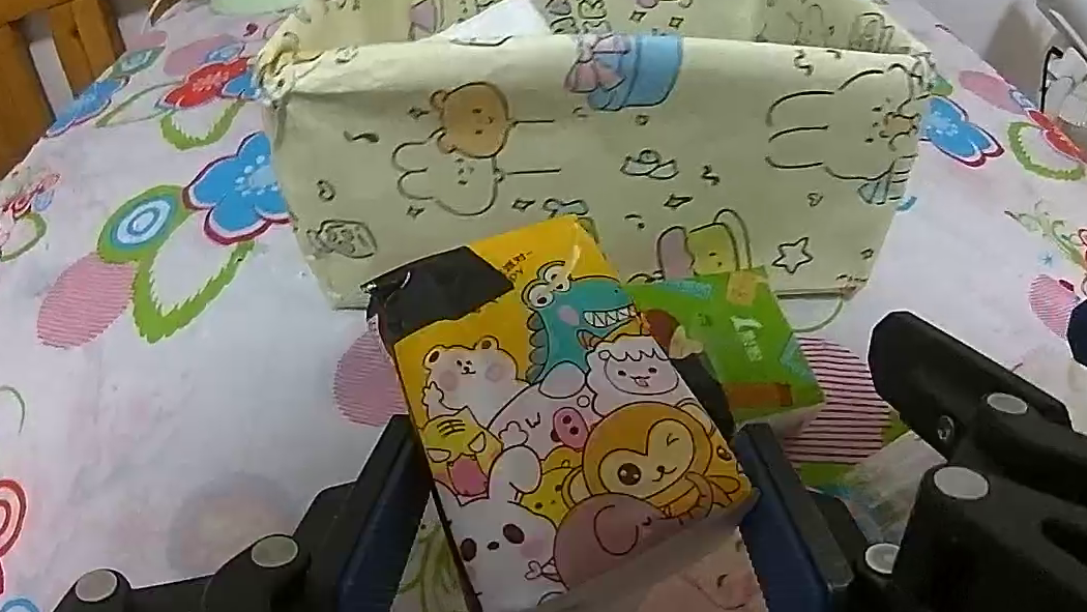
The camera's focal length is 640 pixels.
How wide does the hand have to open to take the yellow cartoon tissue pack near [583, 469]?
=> 4.6 cm
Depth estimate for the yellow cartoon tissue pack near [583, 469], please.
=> 9.9 cm
